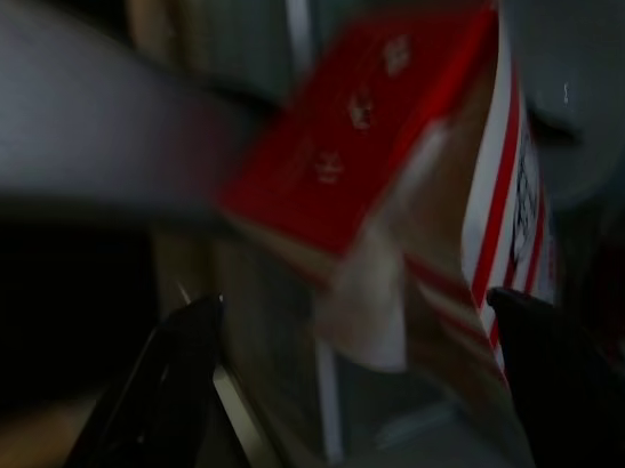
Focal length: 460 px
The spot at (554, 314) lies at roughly 9 cm from the camera.
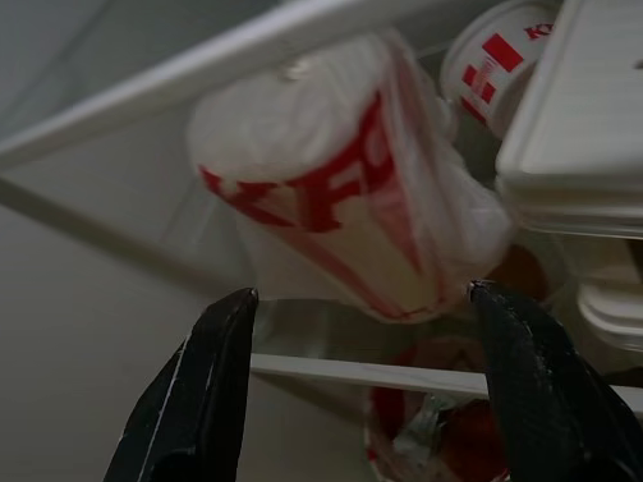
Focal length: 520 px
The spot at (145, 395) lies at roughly 8 cm from the camera.
